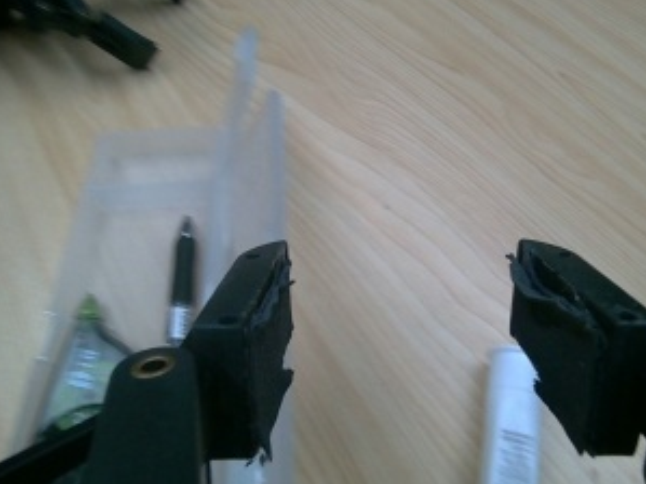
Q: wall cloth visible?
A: no
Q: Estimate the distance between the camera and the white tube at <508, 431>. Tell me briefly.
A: The depth of the white tube at <508, 431> is 0.182 meters.
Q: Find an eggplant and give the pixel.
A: I can't answer that: there isn't an eggplant in the photo.
